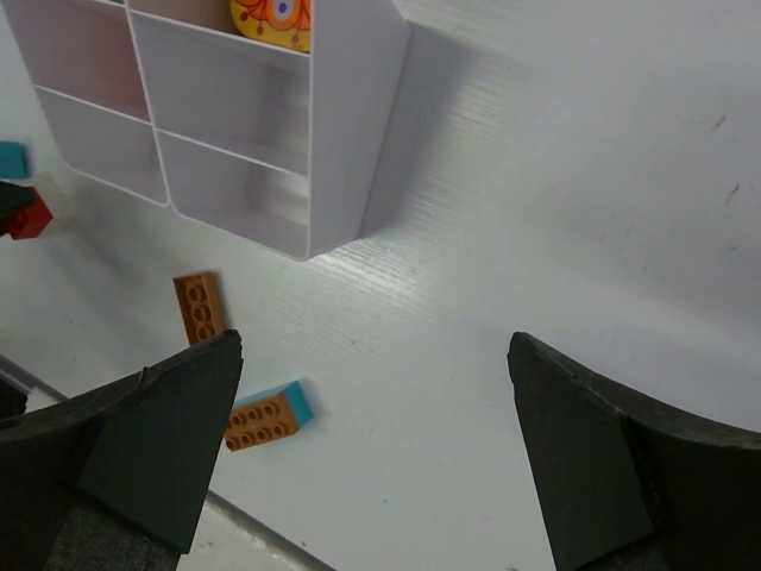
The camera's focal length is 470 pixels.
left/right shift for the orange-brown lego located at [196, 290]: left: 0.148 metres
tool tip to the orange-brown lego located at [196, 290] along axis: 0.147 metres
